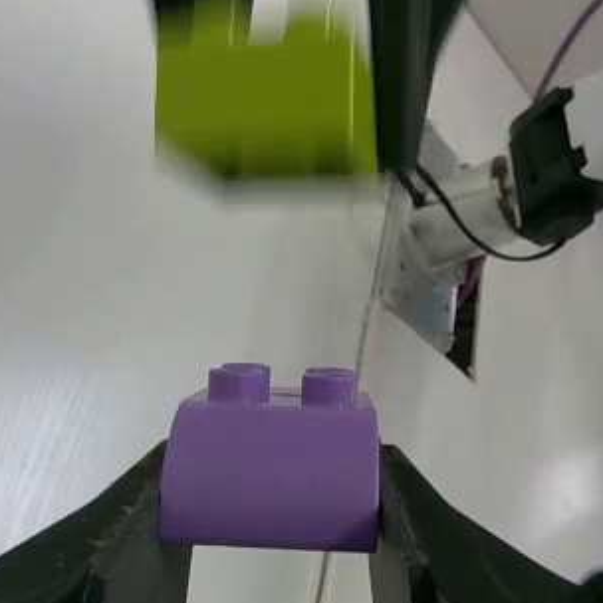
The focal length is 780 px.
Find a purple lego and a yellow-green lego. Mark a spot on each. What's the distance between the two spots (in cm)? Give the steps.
Purple lego: at (268, 467), depth: about 11.4 cm
Yellow-green lego: at (250, 106), depth: about 11.8 cm
Gap in the image plane: about 5.4 cm
Depth gap = 11.8 - 11.4 = 0.4 cm
Distance = sqrt(gap in the image plane^2 + depth gap^2) = sqrt(5.4^2 + 0.4^2) = 5.4 cm
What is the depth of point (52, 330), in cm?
36.4
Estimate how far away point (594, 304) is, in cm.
88.1
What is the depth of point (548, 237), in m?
0.549
